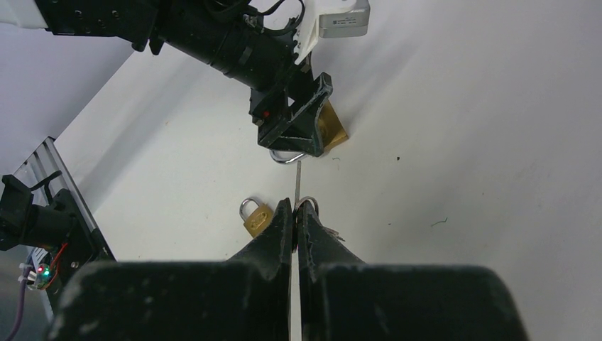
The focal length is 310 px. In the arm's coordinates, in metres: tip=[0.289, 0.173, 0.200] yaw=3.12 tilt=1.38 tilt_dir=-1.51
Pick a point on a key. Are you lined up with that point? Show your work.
Key: pixel (297, 181)
Going straight down, the gripper lands at: (371, 270)
Offset right in the image ≈ -0.080 m
Offset up in the image ≈ 0.113 m
Image right, in the arm's axes = (cos(yaw), sin(yaw)) = (cos(3.12), sin(3.12)) = (-1.000, 0.022)
Image up, in the arm's axes = (-sin(yaw), cos(yaw)) = (-0.022, -1.000)
Move = offset right × image right + offset up × image up = -0.080 × (-1.000, 0.022) + 0.113 × (-0.022, -1.000) = (0.078, -0.115) m
New position = tip + move = (0.289, 0.173) + (0.078, -0.115) = (0.367, 0.058) m
Distance to move = √(0.078² + (-0.115)²) = 0.139 m
Lined up (within 0.02 m)? 0.139 ≥ 0.02, so no
